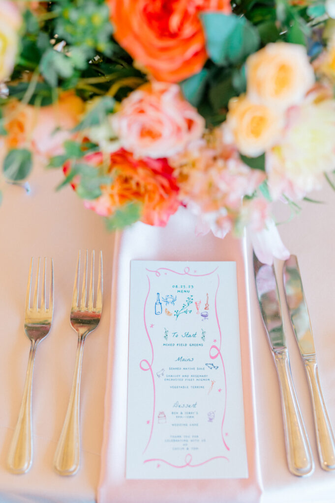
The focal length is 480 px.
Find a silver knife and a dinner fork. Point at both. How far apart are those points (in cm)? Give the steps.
Silver knife: pixel (284, 371), depth ≈ 42.1 cm
Dinner fork: pixel (82, 328), depth ≈ 44.1 cm
Offset in the image plane ≈ 18.2 cm
Depth offset = 44.1 - 42.1 = 2.0 cm
Total distance = √(offset in the image plane² + depth offset²) = √(18.2² + 2.0²) = 18.3 cm
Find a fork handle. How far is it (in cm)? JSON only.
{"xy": [71, 425], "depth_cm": 39.6}
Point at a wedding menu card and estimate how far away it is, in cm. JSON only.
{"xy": [185, 372], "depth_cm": 41.5}
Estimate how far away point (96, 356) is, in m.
0.431
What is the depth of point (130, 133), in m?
0.309
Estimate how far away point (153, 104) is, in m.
0.306
